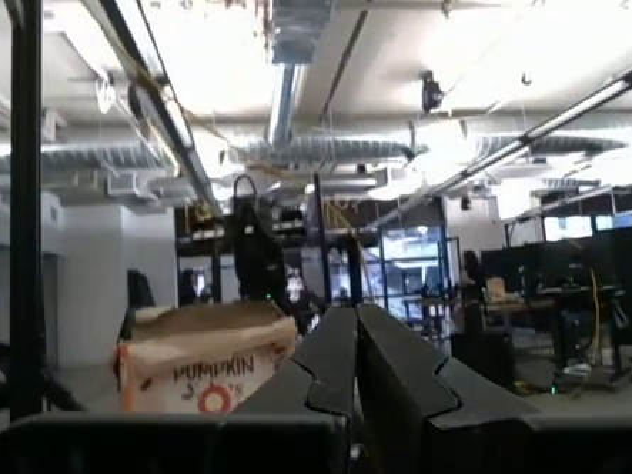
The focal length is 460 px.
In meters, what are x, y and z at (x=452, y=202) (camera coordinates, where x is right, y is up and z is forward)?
(1.639, 0.417, 5.549)

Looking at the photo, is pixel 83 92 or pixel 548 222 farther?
pixel 548 222

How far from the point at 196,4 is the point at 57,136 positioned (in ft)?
7.288

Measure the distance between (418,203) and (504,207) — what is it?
1009 millimetres

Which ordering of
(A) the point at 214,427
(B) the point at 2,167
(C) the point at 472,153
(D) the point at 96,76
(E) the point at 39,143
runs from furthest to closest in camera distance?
(C) the point at 472,153 → (B) the point at 2,167 → (D) the point at 96,76 → (E) the point at 39,143 → (A) the point at 214,427

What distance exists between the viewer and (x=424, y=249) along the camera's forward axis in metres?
5.479

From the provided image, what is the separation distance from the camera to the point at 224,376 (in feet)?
1.767

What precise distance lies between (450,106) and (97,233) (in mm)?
4093

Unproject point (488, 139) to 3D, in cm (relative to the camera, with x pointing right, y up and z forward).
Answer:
(179.4, 101.4, 480.7)

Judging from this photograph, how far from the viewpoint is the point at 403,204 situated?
18.031ft

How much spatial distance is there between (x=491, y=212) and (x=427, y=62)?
2369mm

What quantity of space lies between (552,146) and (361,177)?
6.821 feet

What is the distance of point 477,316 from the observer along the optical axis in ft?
15.803

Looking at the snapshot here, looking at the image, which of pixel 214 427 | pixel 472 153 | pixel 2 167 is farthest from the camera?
pixel 472 153

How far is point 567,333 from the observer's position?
4.836 meters

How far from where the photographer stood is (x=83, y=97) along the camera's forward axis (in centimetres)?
390.7

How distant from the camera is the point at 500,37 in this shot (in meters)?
3.534

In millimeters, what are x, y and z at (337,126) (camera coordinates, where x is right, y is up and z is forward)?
(221, 1137, 4776)

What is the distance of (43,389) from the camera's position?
700 mm

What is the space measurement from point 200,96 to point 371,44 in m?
1.472

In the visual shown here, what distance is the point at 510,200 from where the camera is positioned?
549.1cm

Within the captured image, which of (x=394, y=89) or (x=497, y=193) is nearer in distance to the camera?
(x=394, y=89)
